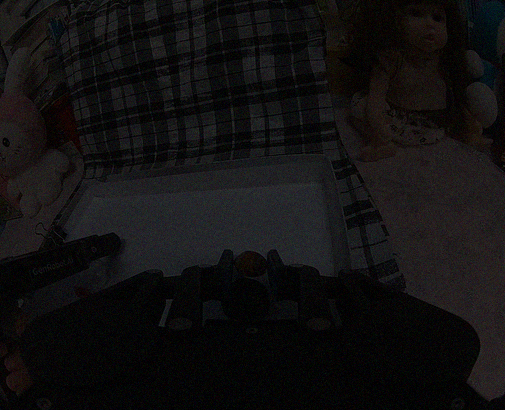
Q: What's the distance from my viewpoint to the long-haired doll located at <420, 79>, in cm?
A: About 19 centimetres.
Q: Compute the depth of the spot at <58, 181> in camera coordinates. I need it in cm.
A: About 33 centimetres.
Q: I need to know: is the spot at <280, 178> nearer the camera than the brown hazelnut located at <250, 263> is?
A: No.
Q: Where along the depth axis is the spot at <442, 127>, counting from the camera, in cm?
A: About 22 centimetres.
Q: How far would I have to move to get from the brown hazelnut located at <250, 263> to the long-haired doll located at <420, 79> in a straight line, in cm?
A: About 27 centimetres.
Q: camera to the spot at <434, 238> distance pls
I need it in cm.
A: About 15 centimetres.
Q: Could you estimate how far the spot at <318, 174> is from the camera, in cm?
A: About 21 centimetres.
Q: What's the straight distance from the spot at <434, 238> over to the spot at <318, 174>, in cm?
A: About 12 centimetres.
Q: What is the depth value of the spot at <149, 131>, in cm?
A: About 30 centimetres.
